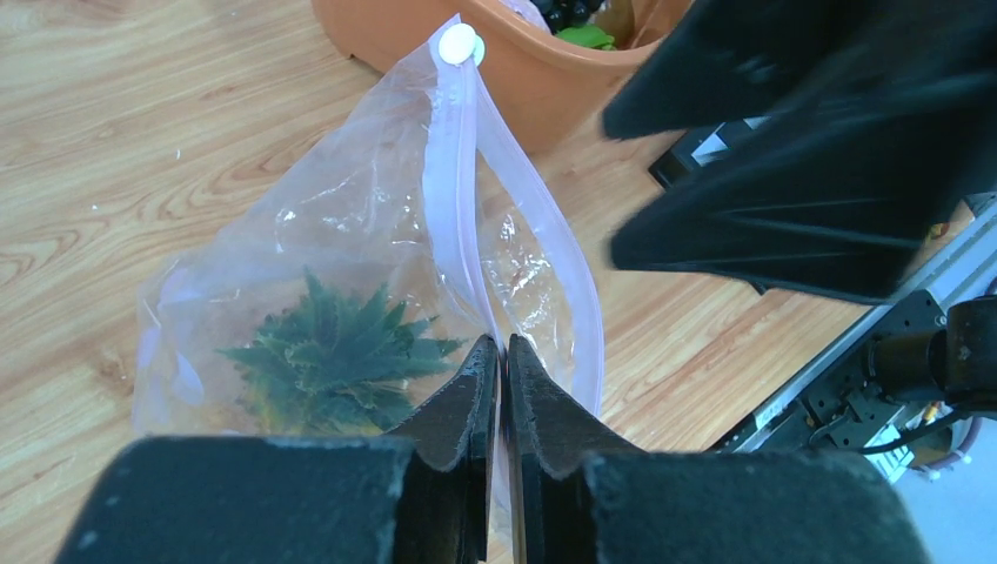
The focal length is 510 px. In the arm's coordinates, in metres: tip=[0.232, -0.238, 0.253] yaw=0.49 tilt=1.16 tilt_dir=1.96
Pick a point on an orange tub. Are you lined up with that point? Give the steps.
Orange tub: at (551, 79)
Going straight down, the gripper lands at: (429, 391)
Gap right in the image ≈ 0.050 m
Gap up in the image ≈ 0.173 m
Image right, in the arm's axes = (cos(yaw), sin(yaw)) = (cos(0.49), sin(0.49)) = (0.882, 0.471)
Image up, in the arm's axes = (-sin(yaw), cos(yaw)) = (-0.471, 0.882)
Move = gap right · image right + gap up · image up = 0.050 · (0.882, 0.471) + 0.173 · (-0.471, 0.882) = (-0.037, 0.176) m
New position = tip + move = (0.232, -0.238) + (-0.037, 0.176) = (0.195, -0.062) m
Distance to move = √((-0.037)² + 0.176²) = 0.180 m
Lined up (within 0.02 m)? 0.180 ≥ 0.02, so no
